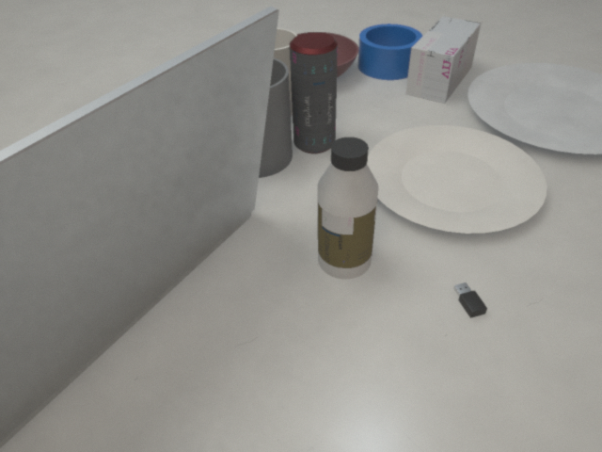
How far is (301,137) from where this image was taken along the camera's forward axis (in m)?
0.603

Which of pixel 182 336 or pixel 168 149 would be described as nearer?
pixel 168 149

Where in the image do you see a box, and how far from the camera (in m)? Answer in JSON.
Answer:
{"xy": [442, 58], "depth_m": 0.659}

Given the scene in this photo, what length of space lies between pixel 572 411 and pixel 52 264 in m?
0.376

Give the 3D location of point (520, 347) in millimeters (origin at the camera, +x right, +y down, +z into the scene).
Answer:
(181, 100, 410)

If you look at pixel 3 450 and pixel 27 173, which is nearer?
pixel 27 173

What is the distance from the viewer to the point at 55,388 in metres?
0.382

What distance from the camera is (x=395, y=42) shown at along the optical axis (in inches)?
31.36

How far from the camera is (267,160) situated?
57.2 centimetres

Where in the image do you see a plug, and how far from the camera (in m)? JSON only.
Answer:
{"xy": [470, 300], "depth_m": 0.435}

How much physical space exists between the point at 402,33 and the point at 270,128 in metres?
0.361

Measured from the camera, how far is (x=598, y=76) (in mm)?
713

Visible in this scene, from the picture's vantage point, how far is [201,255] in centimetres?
48.0

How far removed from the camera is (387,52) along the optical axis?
2.372 ft

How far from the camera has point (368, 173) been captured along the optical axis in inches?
16.06

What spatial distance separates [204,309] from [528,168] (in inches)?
15.34

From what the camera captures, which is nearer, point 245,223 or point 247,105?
point 247,105

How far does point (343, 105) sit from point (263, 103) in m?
0.301

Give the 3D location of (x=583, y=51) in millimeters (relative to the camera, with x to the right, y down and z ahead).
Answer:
(457, -282, 805)
